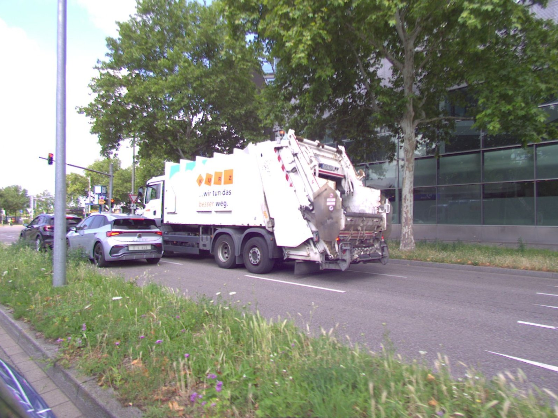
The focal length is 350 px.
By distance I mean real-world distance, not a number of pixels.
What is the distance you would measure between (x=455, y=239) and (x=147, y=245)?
23.8ft

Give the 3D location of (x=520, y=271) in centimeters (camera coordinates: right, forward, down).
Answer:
(700, 983, 176)

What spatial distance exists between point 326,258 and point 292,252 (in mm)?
1063

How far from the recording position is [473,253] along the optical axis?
13.2 meters

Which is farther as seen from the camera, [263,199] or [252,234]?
[252,234]

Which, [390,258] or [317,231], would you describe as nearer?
[390,258]

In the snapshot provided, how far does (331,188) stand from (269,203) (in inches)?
75.1

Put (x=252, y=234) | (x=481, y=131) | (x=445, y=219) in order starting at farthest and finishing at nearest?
(x=481, y=131)
(x=252, y=234)
(x=445, y=219)

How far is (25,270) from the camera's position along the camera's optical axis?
7.40 metres

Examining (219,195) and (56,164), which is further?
(56,164)

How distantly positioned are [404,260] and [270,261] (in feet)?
11.6

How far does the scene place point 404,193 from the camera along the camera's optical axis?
656 centimetres

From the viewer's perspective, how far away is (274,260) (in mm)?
9083

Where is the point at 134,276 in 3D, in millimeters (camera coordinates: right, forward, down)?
(-3482, 8553, 1580)

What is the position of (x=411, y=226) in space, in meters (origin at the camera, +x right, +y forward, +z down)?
(2.46, 6.36, 0.31)

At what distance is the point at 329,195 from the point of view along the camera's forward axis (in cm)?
758

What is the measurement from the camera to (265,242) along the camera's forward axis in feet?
30.4

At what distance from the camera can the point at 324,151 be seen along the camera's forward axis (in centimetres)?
776

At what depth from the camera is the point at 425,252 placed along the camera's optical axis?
22.9 ft

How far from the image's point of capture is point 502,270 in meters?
10.1

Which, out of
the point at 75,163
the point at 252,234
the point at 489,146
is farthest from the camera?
the point at 75,163

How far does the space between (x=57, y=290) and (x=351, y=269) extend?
5938 millimetres

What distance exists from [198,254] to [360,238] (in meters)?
4.64
